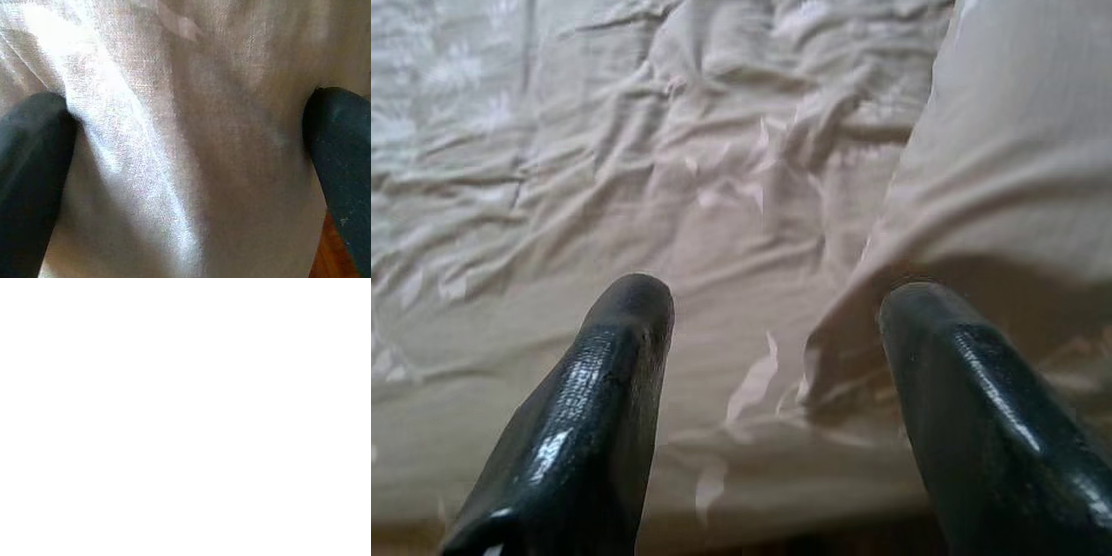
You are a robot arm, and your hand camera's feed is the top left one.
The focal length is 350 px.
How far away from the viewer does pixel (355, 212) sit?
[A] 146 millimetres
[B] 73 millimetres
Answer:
[B]
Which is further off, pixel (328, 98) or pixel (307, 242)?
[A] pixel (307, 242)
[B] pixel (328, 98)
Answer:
[A]
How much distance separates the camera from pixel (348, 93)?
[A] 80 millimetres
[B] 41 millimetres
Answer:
[A]
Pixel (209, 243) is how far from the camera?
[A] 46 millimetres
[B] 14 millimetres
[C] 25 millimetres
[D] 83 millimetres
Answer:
[D]
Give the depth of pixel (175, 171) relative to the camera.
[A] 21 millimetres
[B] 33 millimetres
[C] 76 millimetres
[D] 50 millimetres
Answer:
[C]
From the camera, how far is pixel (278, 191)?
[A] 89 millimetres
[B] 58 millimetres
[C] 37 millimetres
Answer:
[A]
